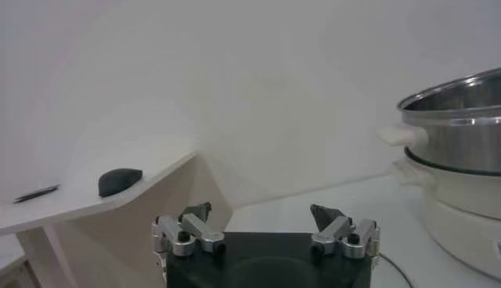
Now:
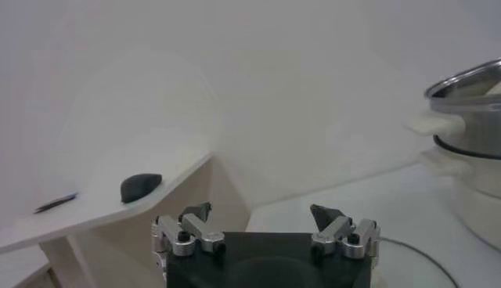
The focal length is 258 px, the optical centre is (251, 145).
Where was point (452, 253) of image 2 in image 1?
[415, 260]
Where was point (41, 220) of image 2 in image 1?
[20, 209]
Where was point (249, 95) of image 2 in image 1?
[236, 96]
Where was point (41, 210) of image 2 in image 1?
[21, 200]
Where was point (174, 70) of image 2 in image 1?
[162, 67]
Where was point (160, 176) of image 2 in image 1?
[140, 171]
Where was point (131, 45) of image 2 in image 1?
[121, 40]
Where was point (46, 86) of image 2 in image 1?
[32, 75]
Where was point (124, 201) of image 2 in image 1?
[101, 195]
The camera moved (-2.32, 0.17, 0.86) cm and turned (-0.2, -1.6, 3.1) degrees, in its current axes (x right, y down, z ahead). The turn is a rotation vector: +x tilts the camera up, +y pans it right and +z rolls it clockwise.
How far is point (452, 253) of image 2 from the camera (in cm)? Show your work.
In image 1: (415, 260)
Lens distortion: small
Without the rotation = (415, 260) rotated by (0.2, 1.6, -3.1) degrees = (431, 252)
Shift in x = 431 - 452 = -21 px
Pixels from centre = 431 - 251 = 180 px
Depth = (focal length * move right - pixels from centre * move ahead) / shift = (258 * (-2.32) - 180 * 0.86) / (-21) = (-598.56 - 154.8) / (-21) = -753.36 / (-21) = 35.9 cm
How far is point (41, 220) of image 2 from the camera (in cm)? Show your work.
In image 1: (20, 209)
Lens distortion: small
Without the rotation = (20, 209) rotated by (0.2, 1.6, -3.1) degrees = (37, 218)
Shift in x = 37 - 41 = -4 px, too small to triangulate
Depth: about 67.8 cm
